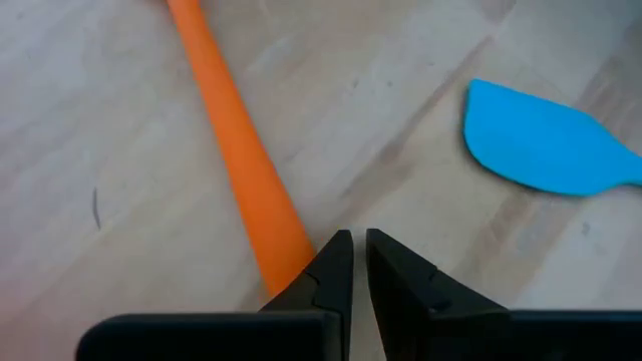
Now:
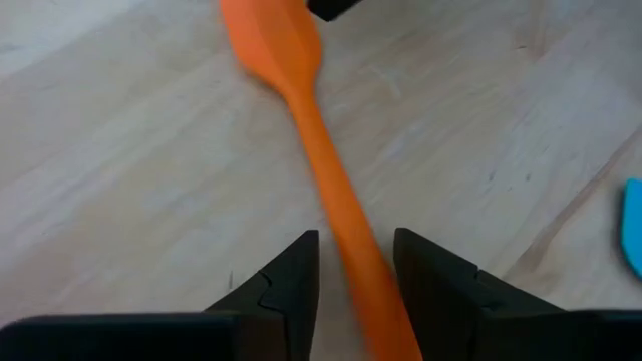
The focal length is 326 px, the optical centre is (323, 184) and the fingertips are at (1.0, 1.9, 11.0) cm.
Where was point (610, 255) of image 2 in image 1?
[456, 145]
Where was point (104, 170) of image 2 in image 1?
out of view
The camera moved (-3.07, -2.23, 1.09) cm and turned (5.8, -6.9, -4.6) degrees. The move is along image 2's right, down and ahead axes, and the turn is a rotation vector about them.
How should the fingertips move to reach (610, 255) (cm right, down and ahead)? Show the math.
In image 1: (456, 145)
Lens distortion: small
With the camera's turn undone = (456, 145) rotated by (-5.8, 6.9, 4.6) degrees = (505, 190)
Shift in x = 505 - 610 = -105 px
Pixels from centre = 505 - 323 = 182 px
Depth = (focal length * move right - pixels from centre * move ahead) / shift = (326 * (-3.07) - 182 * 1.09) / (-105) = (-1000.82 - 198.38) / (-105) = -1199.2 / (-105) = 11.4 cm
Right of the camera: about 10.2 cm
Down from the camera: about 2.5 cm
From the fingertips = (right, down, depth) - fingertips = (10.2, 2.5, 11.4) - (1.0, 1.9, 11.0) = (9.2, 0.6, 0.4) cm
Between the fingers? no
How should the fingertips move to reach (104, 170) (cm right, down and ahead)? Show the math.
In image 1: out of view, so can't triangulate
Depth by eye: about 12.1 cm
Right of the camera = (x - centre x) * depth / focal length = (104 - 323) * 12.1 / 326 = -8.1 cm
Down from the camera = (y - centre y) * depth / focal length = (170 - 184) * 12.1 / 326 = -0.5 cm
From the fingertips = (right, down, depth) - fingertips = (-8.1, -0.5, 12.1) - (1.0, 1.9, 11.0) = (-9.1, -2.4, 1.1) cm
Between the fingers? no
